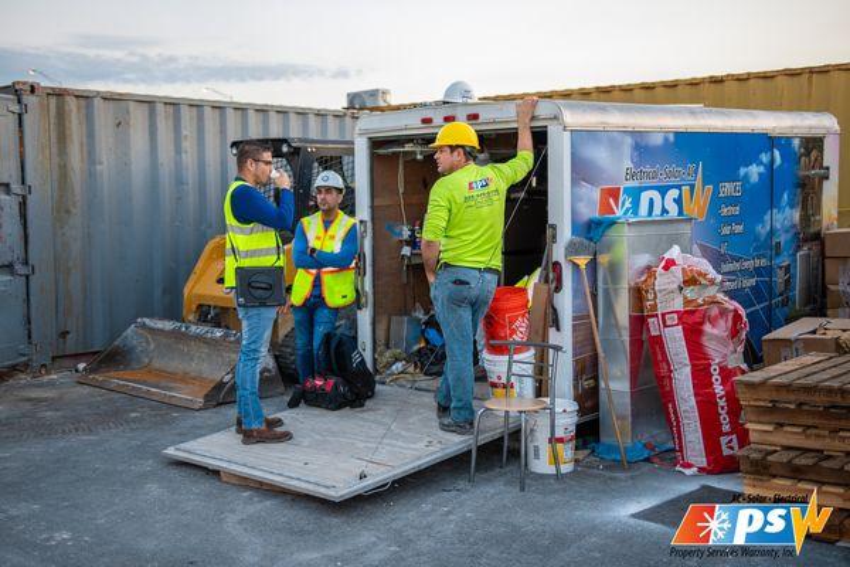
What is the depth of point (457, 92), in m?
8.172
